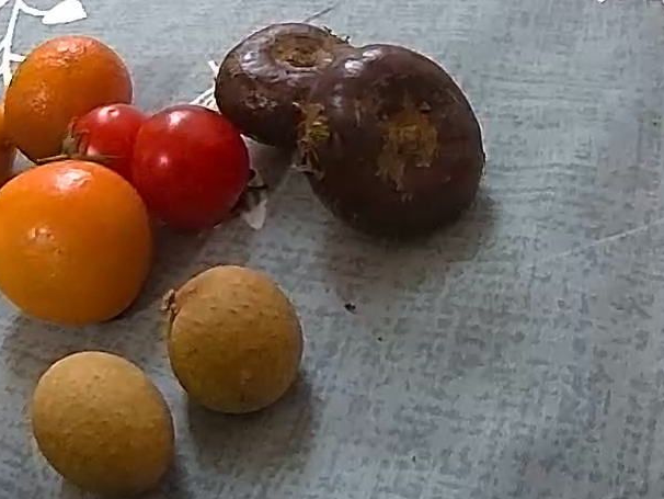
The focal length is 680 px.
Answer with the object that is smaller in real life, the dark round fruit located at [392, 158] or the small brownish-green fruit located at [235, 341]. small brownish-green fruit
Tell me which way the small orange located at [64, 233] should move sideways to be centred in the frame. right
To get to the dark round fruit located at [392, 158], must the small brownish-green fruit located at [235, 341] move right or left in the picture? right
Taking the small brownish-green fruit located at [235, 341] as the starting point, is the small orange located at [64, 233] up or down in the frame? up
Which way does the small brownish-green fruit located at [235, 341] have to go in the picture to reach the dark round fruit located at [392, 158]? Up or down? up
